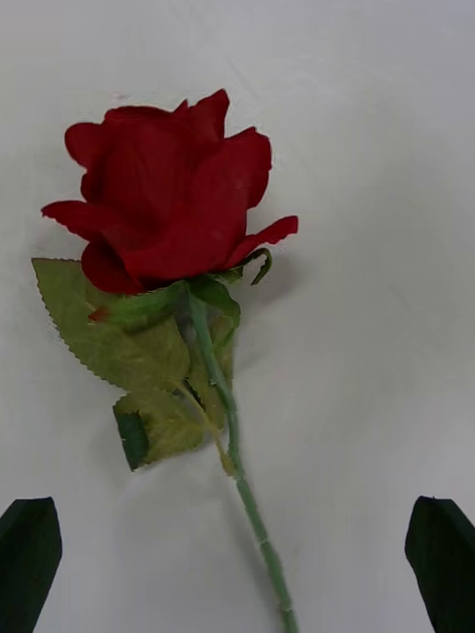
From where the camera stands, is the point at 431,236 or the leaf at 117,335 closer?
The leaf at 117,335 is nearer the lens.

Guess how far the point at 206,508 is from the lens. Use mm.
Estimated at 173 mm.

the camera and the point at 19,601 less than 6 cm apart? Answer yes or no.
No

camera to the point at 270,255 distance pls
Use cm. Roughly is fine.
Its depth is about 18 cm.

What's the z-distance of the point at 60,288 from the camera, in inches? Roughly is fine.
Maybe 6 in.

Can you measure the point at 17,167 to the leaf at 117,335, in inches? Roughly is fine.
My estimate is 3 in.

